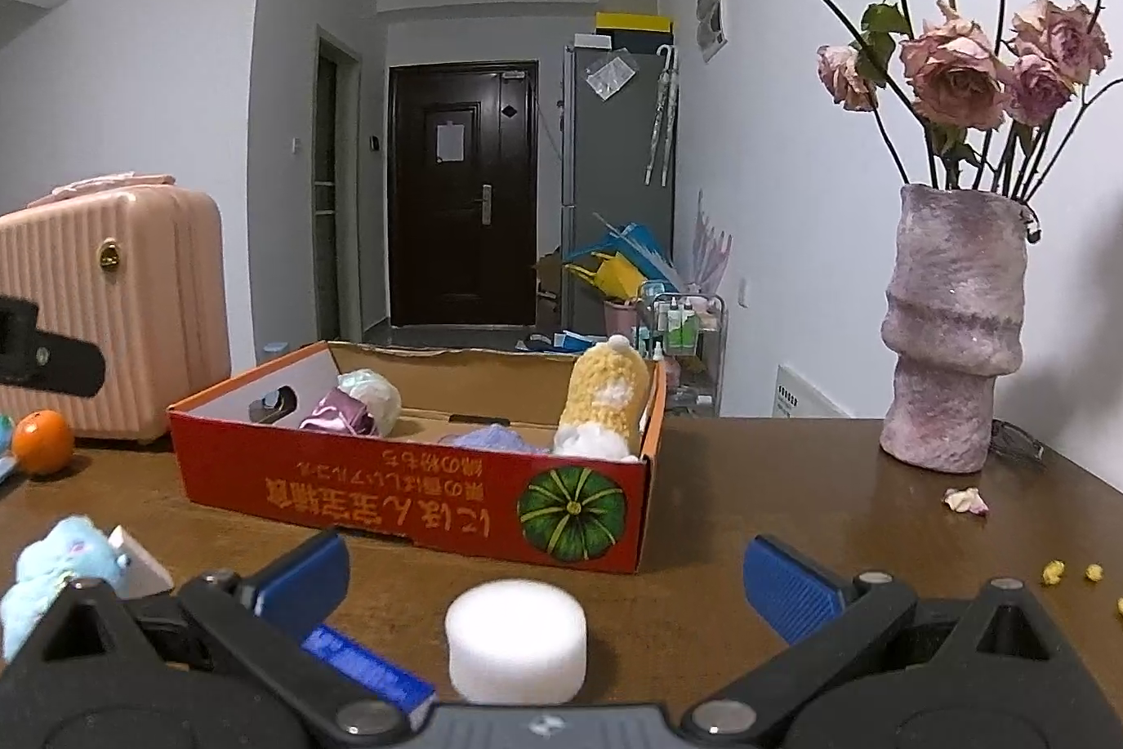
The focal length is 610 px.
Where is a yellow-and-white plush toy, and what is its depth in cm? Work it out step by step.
Location: (608, 379)
Edge pixels: (569, 392), (645, 405)
Size in pixels = √((645 − 569)² + (405 − 392)²) = 77 px
Physical size ≈ 5.3 cm
Depth = focal length × physical size ÷ size in pixels = 610 × 5.3 ÷ 77 = 42.0 cm
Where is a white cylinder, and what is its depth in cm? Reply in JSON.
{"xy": [517, 637], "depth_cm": 23.1}
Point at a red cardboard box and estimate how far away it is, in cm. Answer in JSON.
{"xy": [495, 505], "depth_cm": 33.1}
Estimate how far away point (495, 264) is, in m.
4.791
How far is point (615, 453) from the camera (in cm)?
35.6
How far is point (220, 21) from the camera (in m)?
2.172
